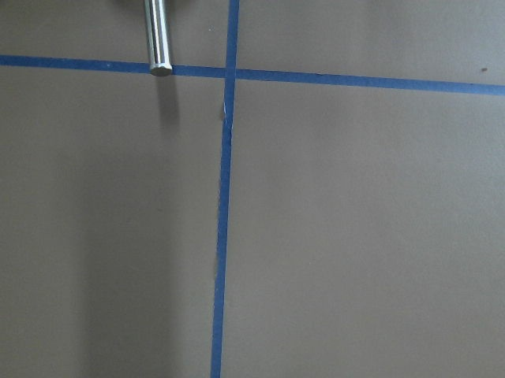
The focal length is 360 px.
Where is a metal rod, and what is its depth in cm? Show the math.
Pixel: (156, 25)
Edge pixels: (147, 38), (167, 36)
Span in the image = √((167 − 147)² + (38 − 36)²) = 20 px
Actual span ≈ 1.6 cm
Depth = focal length × actual span / span in the image = 360 × 1.6 / 20 = 28.8 cm
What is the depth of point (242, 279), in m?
0.364
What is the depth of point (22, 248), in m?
0.353
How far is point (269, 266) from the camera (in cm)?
36.5
